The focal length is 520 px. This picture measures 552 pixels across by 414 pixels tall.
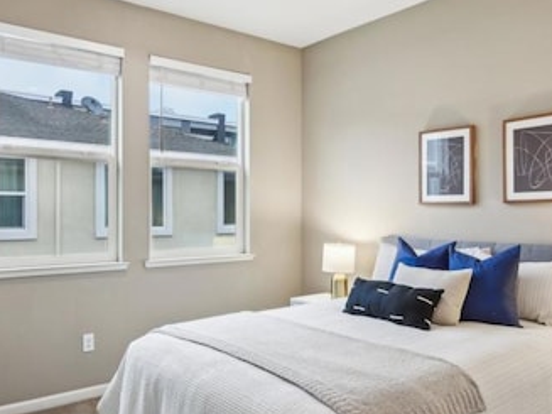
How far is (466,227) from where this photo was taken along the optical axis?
3.47 m

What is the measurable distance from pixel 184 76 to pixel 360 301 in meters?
2.17

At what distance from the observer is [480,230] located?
3400 mm

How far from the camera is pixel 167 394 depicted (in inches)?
83.4

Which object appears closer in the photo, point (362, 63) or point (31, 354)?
point (31, 354)

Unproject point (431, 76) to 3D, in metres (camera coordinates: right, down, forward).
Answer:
(1.09, -0.91, 3.69)

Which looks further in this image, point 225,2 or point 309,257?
point 309,257

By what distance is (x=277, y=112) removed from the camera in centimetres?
456

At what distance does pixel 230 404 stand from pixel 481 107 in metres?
2.54

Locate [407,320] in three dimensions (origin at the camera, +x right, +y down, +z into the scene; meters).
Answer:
(0.67, 0.58, 2.67)

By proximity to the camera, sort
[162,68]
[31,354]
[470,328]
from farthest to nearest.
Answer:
[162,68] → [31,354] → [470,328]

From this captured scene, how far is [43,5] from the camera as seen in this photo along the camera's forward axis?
3.34 metres

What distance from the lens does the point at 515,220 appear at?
3.22m

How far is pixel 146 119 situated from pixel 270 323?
1878 millimetres

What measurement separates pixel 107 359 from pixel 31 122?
1.64m

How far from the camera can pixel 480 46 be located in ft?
11.1

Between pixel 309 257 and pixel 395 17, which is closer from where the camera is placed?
pixel 395 17

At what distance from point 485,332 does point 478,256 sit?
671mm

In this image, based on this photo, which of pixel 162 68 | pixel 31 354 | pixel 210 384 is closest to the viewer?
pixel 210 384

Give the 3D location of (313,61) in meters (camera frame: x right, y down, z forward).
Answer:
(0.33, -1.27, 4.62)

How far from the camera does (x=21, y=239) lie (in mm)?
3330

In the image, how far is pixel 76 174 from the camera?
3541 mm

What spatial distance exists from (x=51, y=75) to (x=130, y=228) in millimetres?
1133
